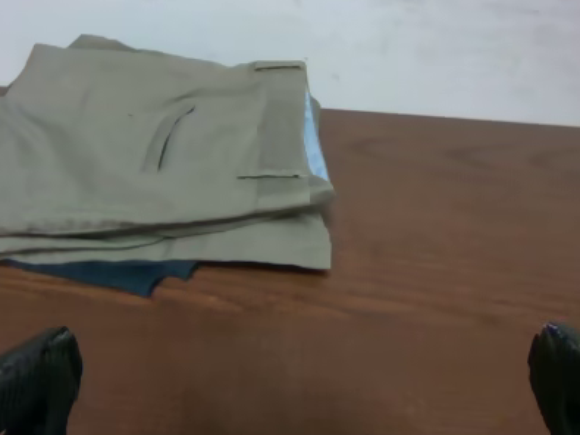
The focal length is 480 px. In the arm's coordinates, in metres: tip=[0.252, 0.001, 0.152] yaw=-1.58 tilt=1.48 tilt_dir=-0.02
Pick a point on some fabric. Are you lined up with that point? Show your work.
Fabric: at (146, 143)
Going straight down, the gripper lands: below the image
Error right in the image ≈ -0.113 m
Error up in the image ≈ 0.258 m
Image right, in the arm's axes = (cos(yaw), sin(yaw)) = (cos(-1.58), sin(-1.58)) = (-0.009, -1.000)
Image up, in the arm's axes = (-sin(yaw), cos(yaw)) = (1.000, -0.009)
Move = error right * image right + error up * image up = -0.113 * (-0.009, -1.000) + 0.258 * (1.000, -0.009) = (0.259, 0.111) m
Goal = tip + move = (0.252, 0.001) + (0.259, 0.111) = (0.511, 0.112) m
Distance to move = sqrt(0.259^2 + 0.111^2) = 0.282 m
Lined up (within 0.02 m)? 0.282 >= 0.02, so no
